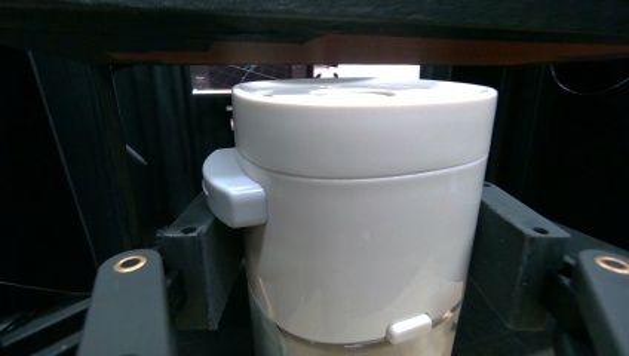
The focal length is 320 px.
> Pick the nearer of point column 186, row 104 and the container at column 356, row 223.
container at column 356, row 223
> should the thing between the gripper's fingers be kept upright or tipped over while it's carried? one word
upright
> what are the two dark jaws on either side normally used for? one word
gripping
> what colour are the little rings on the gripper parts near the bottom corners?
gold or brass
